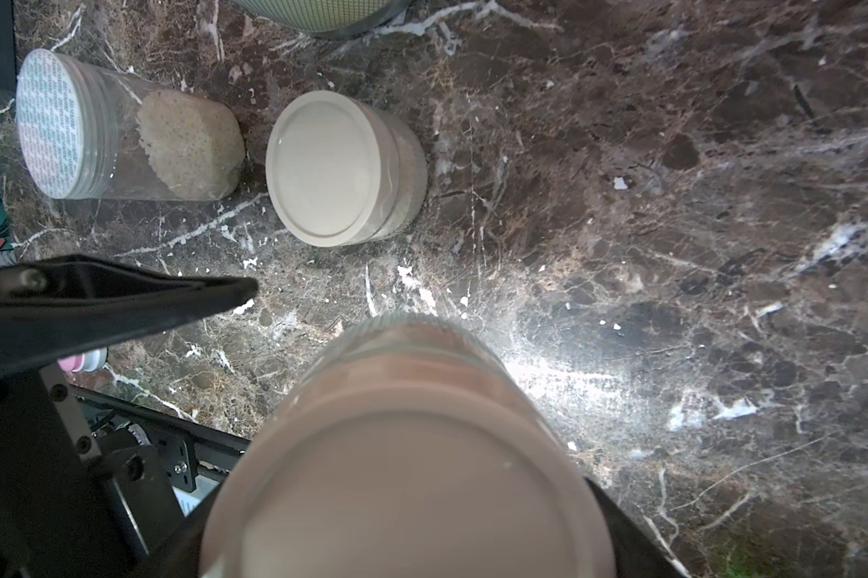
Q: Quick one: in the image, is the white dotted lid near 46,96 right of the beige lid near 329,158 or left of it?
A: Left.
Q: Relative to the beige lid near 329,158, where is the tall jar near 119,137 along the camera's left/right, up/down and forward/back axes?
A: Left: 14.2 cm, up: 2.4 cm, forward: 3.5 cm.
Q: Is the gripper opening of 4.7 cm too narrow to fit around the tall jar? Yes or no?
A: Yes.
